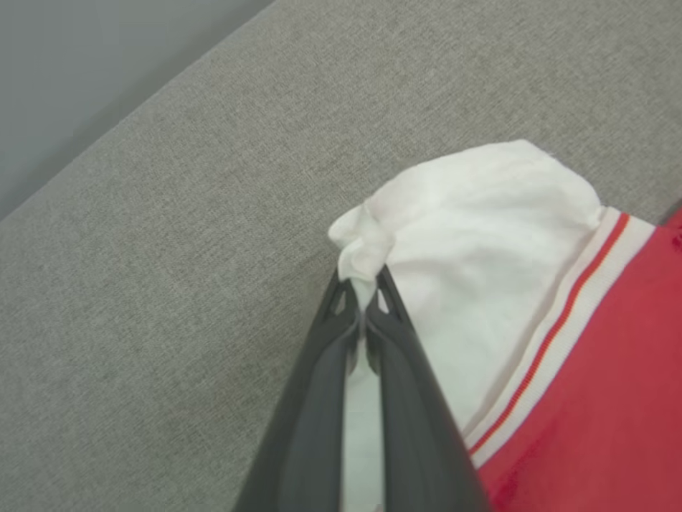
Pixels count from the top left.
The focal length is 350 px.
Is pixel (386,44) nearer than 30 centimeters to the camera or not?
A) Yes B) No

A

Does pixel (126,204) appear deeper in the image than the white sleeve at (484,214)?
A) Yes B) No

A

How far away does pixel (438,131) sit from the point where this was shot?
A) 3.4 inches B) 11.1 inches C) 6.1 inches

C

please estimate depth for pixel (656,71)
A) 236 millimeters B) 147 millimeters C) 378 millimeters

B

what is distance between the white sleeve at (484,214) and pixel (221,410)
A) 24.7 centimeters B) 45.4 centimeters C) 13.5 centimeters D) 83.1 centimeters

C

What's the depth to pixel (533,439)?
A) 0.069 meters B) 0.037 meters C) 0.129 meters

C

